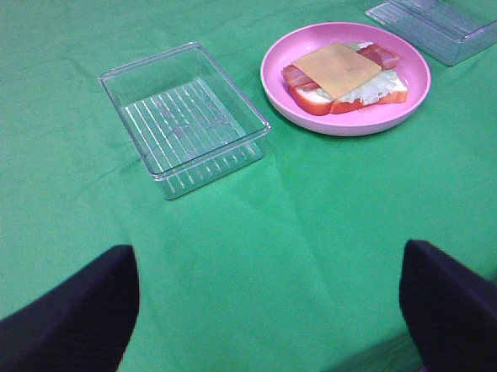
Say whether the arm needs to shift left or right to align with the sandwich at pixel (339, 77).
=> right
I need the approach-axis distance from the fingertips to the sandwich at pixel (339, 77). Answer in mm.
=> 413 mm
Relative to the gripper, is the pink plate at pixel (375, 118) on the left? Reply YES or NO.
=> NO
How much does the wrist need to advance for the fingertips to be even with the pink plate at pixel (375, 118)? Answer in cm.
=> 38.6 cm
